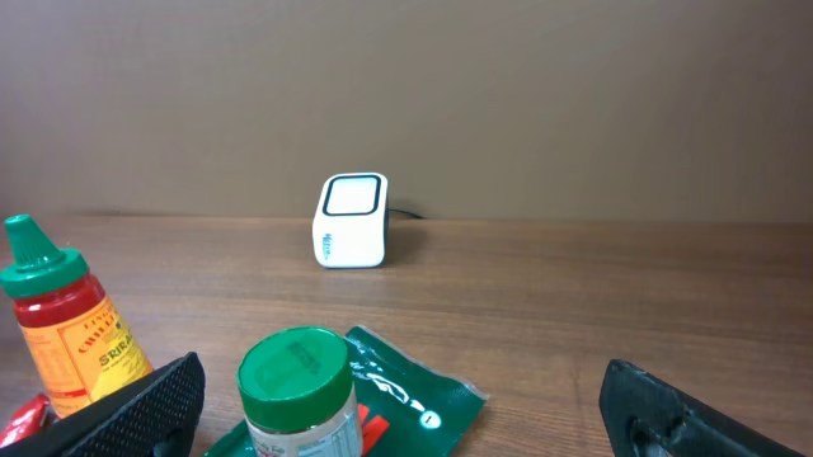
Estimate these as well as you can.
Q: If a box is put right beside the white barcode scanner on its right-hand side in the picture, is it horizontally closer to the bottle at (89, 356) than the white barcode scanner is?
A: no
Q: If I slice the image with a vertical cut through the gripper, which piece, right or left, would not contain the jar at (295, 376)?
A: right
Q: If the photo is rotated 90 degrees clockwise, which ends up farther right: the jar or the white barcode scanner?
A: the white barcode scanner
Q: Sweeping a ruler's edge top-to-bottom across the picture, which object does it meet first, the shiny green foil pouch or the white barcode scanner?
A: the white barcode scanner
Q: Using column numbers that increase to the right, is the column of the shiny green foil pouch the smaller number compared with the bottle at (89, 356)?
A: no
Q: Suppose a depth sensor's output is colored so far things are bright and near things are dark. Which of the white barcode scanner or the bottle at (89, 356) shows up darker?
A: the bottle
